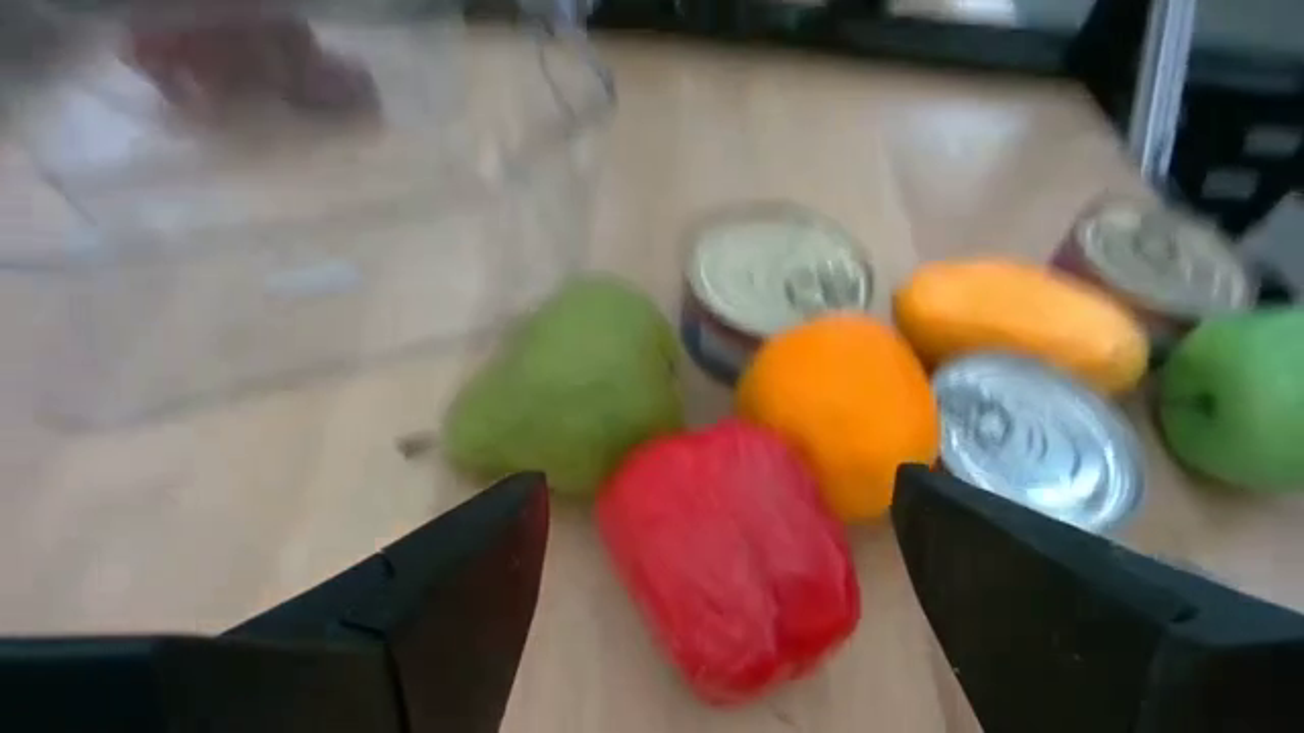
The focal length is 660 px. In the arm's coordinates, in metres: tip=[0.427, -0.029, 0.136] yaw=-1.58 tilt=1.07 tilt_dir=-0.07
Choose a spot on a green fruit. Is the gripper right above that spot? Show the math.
Green fruit: at (573, 396)
Spot straight below the gripper: (641, 711)
Gap right in the picture ≈ -0.031 m
Gap up in the picture ≈ 0.087 m
Picture right, in the arm's axes = (cos(yaw), sin(yaw)) = (cos(-1.58), sin(-1.58)) = (-0.009, -1.000)
Picture up, in the arm's axes = (-sin(yaw), cos(yaw)) = (1.000, -0.009)
Move = gap right * picture right + gap up * picture up = -0.031 * (-0.009, -1.000) + 0.087 * (1.000, -0.009) = (0.087, 0.030) m
Goal = tip + move = (0.427, -0.029) + (0.087, 0.030) = (0.514, 0.001) m
Distance to move = sqrt(0.087^2 + 0.030^2) = 0.092 m
Lined up (within 0.02 m)? 0.092 >= 0.02, so no
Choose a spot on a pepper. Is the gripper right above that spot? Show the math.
Pepper: at (718, 526)
Spot straight below the gripper: (641, 711)
Gap right in the picture ≈ 0.015 m
Gap up in the picture ≈ 0.032 m
Picture right, in the arm's axes = (cos(yaw), sin(yaw)) = (cos(-1.58), sin(-1.58)) = (-0.009, -1.000)
Picture up, in the arm's axes = (-sin(yaw), cos(yaw)) = (1.000, -0.009)
Move = gap right * picture right + gap up * picture up = 0.015 * (-0.009, -1.000) + 0.032 * (1.000, -0.009) = (0.032, -0.015) m
Goal = tip + move = (0.427, -0.029) + (0.032, -0.015) = (0.459, -0.044) m
Distance to move = sqrt(0.032^2 + (-0.015)^2) = 0.035 m
Lined up (within 0.02 m)? 0.035 >= 0.02, so no
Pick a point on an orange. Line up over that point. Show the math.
Orange: at (836, 389)
Spot straight below the gripper: (641, 711)
Gap right in the picture ≈ 0.057 m
Gap up in the picture ≈ 0.084 m
Picture right, in the arm's axes = (cos(yaw), sin(yaw)) = (cos(-1.58), sin(-1.58)) = (-0.009, -1.000)
Picture up, in the arm's axes = (-sin(yaw), cos(yaw)) = (1.000, -0.009)
Move = gap right * picture right + gap up * picture up = 0.057 * (-0.009, -1.000) + 0.084 * (1.000, -0.009) = (0.083, -0.058) m
Goal = tip + move = (0.427, -0.029) + (0.083, -0.058) = (0.510, -0.087) m
Distance to move = sqrt(0.083^2 + (-0.058)^2) = 0.101 m
Lined up to begin with (within 0.02 m)? 0.101 >= 0.02, so no
